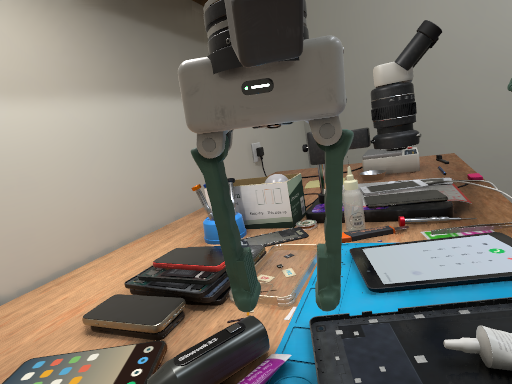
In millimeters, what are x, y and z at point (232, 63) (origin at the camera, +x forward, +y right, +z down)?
(174, -13, -71)

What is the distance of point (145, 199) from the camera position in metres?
0.81

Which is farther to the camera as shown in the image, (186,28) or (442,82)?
(442,82)

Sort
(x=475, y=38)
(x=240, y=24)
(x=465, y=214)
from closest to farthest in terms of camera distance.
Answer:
(x=240, y=24) → (x=465, y=214) → (x=475, y=38)

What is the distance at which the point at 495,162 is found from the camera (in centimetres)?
173.3

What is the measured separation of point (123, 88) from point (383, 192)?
66.2 centimetres

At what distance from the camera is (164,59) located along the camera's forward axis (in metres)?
0.91

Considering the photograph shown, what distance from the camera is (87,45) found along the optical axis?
69.1cm

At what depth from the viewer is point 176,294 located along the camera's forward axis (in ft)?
1.31

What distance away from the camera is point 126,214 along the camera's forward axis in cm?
75.4

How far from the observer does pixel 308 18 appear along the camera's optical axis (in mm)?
1960

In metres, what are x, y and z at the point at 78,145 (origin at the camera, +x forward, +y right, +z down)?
(0.656, -0.370, -0.097)

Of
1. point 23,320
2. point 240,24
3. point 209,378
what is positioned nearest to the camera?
point 240,24

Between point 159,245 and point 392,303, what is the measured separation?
1.624 feet

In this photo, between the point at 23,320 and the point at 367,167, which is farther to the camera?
the point at 367,167

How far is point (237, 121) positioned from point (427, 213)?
1.605 ft

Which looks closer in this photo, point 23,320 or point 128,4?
point 23,320

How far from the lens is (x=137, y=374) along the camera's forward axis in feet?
0.92

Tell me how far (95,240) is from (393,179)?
2.688 feet

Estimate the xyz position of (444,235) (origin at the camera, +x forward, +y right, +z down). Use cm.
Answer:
(48.1, 28.9, 6.7)

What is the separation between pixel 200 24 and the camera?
1092 millimetres

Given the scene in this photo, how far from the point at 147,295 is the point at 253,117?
33.8 cm

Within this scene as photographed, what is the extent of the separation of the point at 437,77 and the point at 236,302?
6.472 ft
